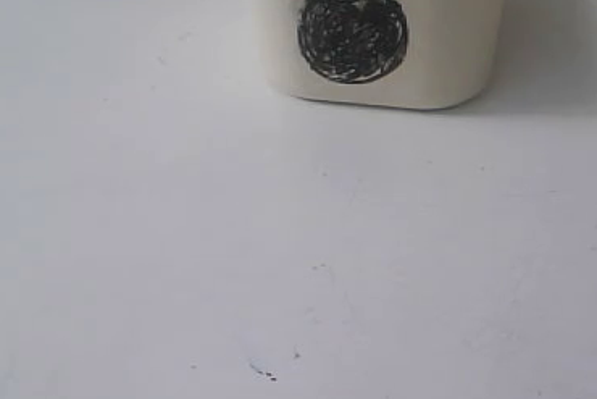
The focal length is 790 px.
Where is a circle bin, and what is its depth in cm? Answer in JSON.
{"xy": [386, 23], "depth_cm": 45.8}
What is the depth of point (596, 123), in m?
0.50
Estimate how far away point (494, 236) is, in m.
0.41
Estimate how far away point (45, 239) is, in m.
0.40
